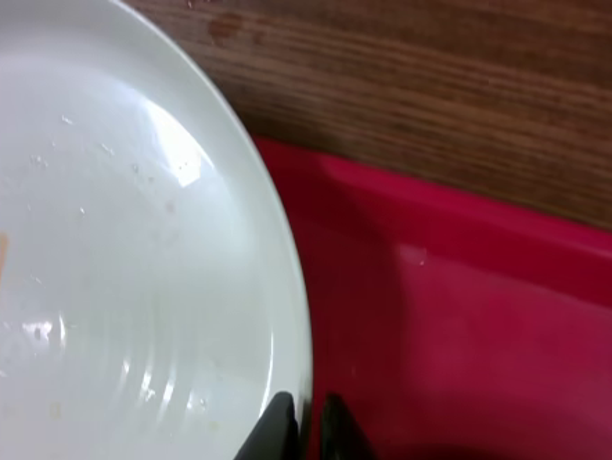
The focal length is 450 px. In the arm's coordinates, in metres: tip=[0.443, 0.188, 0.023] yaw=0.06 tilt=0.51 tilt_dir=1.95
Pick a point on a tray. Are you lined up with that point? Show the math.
Tray: at (533, 362)
Going straight down, the gripper lands at: (325, 380)
Error right in the picture ≈ 0.053 m
Error up in the picture ≈ 0.008 m
Picture right, in the arm's axes = (cos(yaw), sin(yaw)) = (cos(0.06), sin(0.06)) = (0.998, 0.060)
Picture up, in the arm's axes = (-sin(yaw), cos(yaw)) = (-0.060, 0.998)
Move = error right × picture right + error up × picture up = 0.053 × (0.998, 0.060) + 0.008 × (-0.060, 0.998) = (0.052, 0.011) m
Target = tip + move = (0.443, 0.188) + (0.052, 0.011) = (0.495, 0.199) m
Distance to move = √(0.052² + 0.011²) = 0.053 m
Lined up (within 0.02 m)? 0.053 ≥ 0.02, so no
